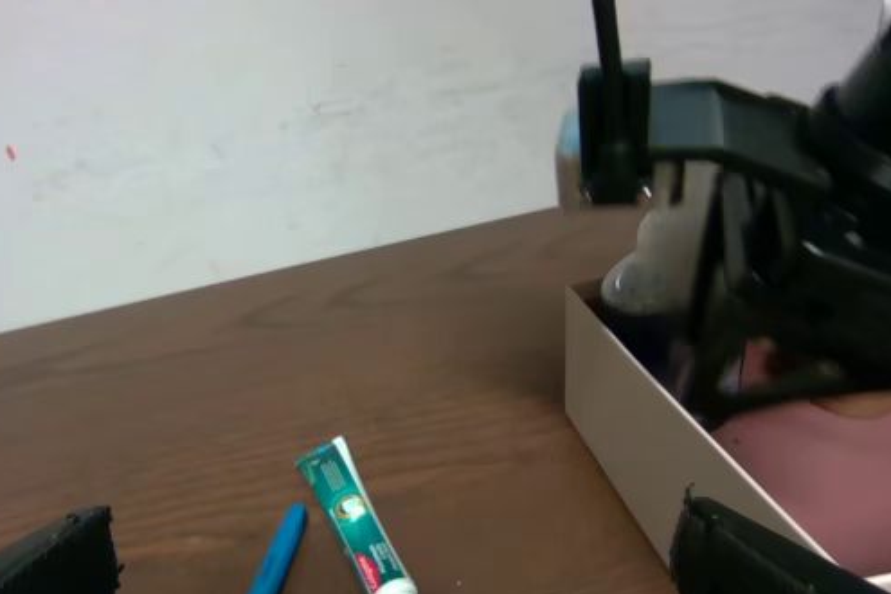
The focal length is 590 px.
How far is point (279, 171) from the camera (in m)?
0.572
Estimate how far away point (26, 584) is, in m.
0.074
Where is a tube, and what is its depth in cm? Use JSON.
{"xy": [328, 468], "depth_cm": 33.4}
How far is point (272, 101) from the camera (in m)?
0.540
